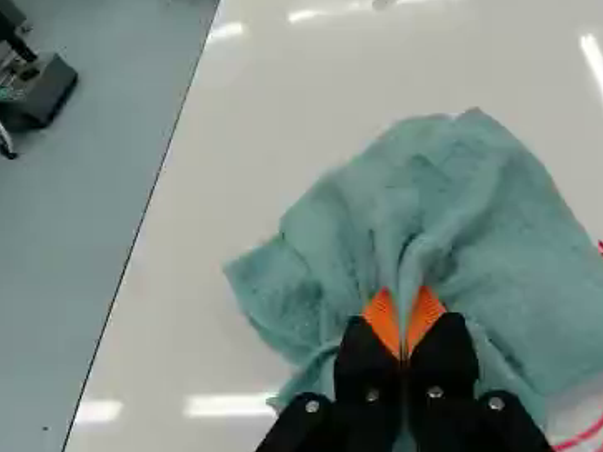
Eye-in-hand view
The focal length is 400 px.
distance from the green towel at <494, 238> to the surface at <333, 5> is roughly 33.9 cm
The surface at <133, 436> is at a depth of 22.6 cm.
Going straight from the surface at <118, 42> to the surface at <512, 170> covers 263.6 cm.
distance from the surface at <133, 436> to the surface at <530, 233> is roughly 23.2 cm
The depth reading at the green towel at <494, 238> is 19.1 cm.
